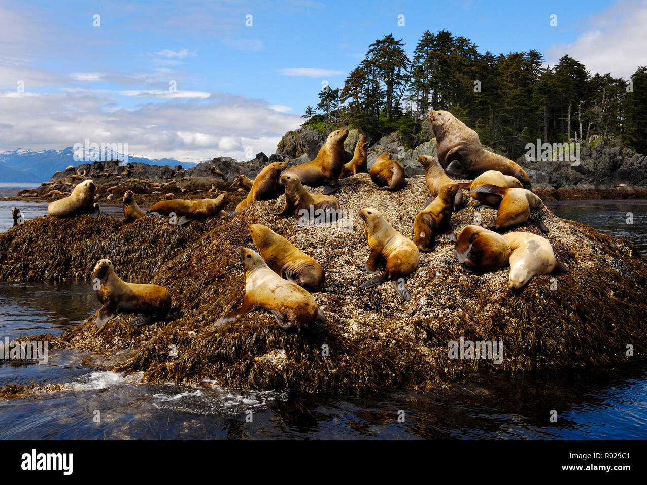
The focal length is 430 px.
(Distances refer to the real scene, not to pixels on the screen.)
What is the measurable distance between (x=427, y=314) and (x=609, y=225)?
21570 mm

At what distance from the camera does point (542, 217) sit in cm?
834

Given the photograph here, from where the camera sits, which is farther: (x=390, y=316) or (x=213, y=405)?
(x=390, y=316)

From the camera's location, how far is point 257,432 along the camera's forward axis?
437cm

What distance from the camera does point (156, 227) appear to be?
42.6 feet

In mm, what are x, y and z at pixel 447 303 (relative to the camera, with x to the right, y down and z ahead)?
(1877, 918, 6513)

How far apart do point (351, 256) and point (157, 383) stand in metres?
3.65

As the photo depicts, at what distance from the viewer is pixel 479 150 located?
9.89 meters

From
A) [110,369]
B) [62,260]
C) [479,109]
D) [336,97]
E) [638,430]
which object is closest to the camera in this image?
[638,430]

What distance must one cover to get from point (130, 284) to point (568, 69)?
76.1 meters

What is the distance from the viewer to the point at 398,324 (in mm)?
6232

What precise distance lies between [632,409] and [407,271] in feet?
10.8

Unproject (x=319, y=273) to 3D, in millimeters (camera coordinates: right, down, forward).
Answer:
(-54, 477, 6692)

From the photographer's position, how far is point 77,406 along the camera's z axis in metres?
4.88

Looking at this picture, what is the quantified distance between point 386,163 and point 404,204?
1352mm

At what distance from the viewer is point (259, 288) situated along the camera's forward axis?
593 cm

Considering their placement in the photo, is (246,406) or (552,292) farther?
(552,292)

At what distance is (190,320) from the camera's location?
21.8 feet

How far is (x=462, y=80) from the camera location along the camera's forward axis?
56931mm

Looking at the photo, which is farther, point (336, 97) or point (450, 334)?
point (336, 97)

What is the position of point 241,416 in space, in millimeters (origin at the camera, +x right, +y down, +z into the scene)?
(-888, 1895, 4689)

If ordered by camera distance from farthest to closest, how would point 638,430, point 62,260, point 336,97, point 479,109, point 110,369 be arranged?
point 336,97 → point 479,109 → point 62,260 → point 110,369 → point 638,430

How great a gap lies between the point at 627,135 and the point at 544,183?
24.8 m
